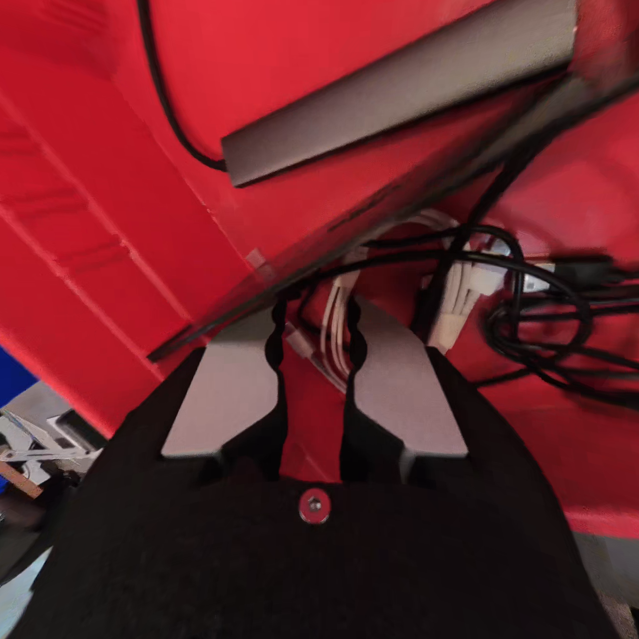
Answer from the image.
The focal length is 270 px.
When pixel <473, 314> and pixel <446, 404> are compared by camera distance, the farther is pixel <473, 314>.
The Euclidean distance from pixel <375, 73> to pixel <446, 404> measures 106 mm.
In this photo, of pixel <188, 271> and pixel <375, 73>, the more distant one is pixel <188, 271>.
